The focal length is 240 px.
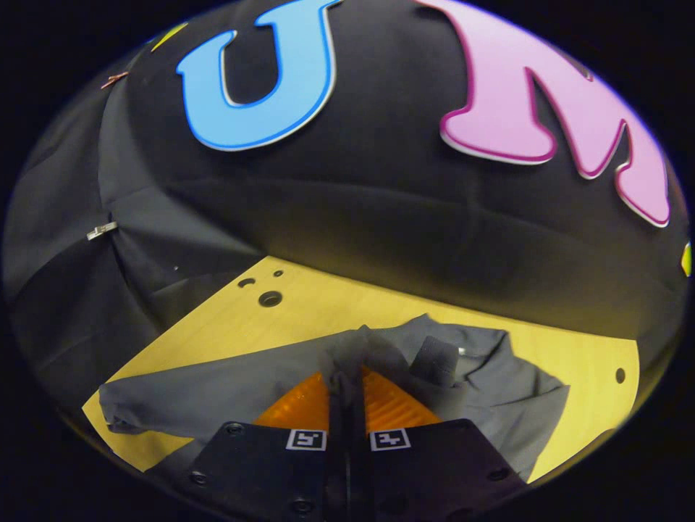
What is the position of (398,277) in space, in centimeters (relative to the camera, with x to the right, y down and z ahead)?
(9.4, 3.4, 42.0)

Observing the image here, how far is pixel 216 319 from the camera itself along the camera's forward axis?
1.380 ft

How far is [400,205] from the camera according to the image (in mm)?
280

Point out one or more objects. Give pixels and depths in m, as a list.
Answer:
- outstretched sleeve [188, 399]: 0.234 m
- table [325, 304]: 0.459 m
- shirt [498, 391]: 0.238 m

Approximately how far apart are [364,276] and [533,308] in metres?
0.347

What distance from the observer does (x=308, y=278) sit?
54.2 centimetres

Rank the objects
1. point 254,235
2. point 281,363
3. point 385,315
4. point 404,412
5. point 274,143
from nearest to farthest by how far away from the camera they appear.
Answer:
1. point 404,412
2. point 274,143
3. point 281,363
4. point 385,315
5. point 254,235

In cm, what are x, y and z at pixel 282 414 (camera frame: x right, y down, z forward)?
(-2.9, 7.8, 8.0)

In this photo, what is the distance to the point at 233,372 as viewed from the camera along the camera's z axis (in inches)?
11.66

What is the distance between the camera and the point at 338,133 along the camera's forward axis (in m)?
0.229

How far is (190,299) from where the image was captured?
26.60 inches

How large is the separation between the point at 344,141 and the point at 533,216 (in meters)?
0.238

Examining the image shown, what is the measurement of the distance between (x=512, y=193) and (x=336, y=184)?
8.58 inches

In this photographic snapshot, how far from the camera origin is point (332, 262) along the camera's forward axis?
1.590 ft

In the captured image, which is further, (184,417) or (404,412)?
(184,417)

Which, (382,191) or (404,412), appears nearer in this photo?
(404,412)

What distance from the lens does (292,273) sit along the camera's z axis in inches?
22.23

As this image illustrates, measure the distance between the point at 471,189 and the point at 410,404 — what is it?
0.233 meters
